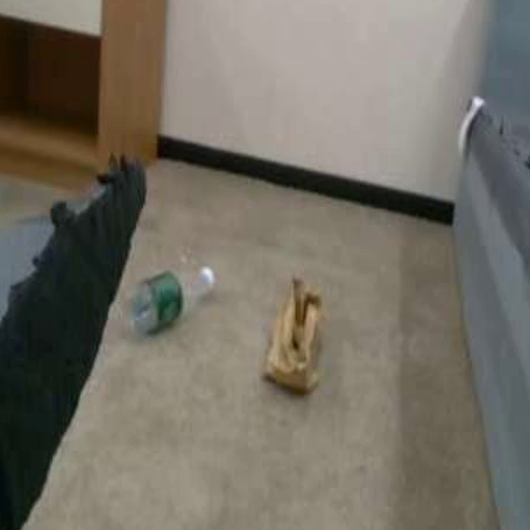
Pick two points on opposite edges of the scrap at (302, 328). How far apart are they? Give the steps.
Physical size ≈ 15.4 cm
Edge pixels: (285, 390), (313, 291)
Size in the image = √((313 − 285)² + (390 − 291)²) = 103 px
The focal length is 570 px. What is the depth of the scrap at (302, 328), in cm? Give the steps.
Distance = focal length × physical size / size in the image = 570 × 15.4 / 103 = 85.2 cm
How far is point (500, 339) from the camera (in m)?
0.689
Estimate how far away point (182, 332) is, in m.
0.909
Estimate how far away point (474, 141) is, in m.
1.063
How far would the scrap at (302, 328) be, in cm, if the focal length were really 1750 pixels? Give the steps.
Distance = focal length × physical size / size in the image = 1750 × 15.4 / 103 = 261.7 cm
